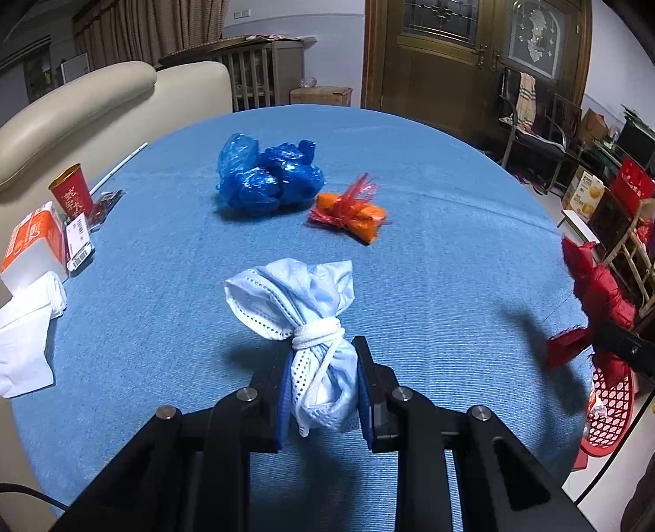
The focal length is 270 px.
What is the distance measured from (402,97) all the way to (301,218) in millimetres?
2518

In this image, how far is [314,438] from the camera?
13.5cm

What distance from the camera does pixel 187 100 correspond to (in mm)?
597

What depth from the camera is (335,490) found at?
112mm

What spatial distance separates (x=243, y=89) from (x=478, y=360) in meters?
2.254

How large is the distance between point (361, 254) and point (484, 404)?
0.163 m

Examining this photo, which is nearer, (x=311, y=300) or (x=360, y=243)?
(x=311, y=300)

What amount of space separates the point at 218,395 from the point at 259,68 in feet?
7.064

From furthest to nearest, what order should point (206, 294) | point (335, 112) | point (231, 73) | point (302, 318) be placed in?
point (231, 73), point (335, 112), point (206, 294), point (302, 318)

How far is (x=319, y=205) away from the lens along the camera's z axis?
253mm

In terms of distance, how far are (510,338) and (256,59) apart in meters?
2.177

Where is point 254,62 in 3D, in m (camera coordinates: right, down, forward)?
(-0.529, -1.539, 1.505)

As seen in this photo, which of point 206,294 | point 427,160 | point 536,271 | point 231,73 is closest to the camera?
point 206,294

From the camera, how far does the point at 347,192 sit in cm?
24.3

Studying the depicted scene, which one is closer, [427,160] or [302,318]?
[302,318]

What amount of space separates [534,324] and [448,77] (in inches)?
102.18

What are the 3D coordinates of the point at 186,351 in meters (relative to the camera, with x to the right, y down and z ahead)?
(-0.105, 0.063, 0.171)

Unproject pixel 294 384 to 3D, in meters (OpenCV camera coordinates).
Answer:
(-0.013, 0.047, 0.097)

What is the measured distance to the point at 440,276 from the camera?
0.223 meters

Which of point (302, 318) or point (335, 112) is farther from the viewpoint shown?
point (335, 112)

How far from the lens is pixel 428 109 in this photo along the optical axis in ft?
6.939

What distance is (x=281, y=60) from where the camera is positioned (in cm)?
156.8

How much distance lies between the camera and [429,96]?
2.006m
